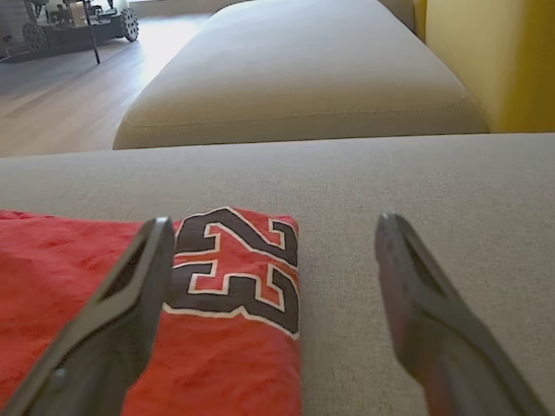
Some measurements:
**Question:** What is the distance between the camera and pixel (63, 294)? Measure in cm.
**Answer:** Roughly 25.7 cm

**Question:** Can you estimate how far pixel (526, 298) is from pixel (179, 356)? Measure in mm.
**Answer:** Roughly 194 mm

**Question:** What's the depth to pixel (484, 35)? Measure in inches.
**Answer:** Roughly 31.4 in

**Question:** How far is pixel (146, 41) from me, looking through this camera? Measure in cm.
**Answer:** Roughly 309.3 cm

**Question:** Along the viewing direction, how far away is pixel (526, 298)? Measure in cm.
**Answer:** Roughly 28.7 cm

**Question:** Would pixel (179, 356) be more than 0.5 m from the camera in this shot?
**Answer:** No

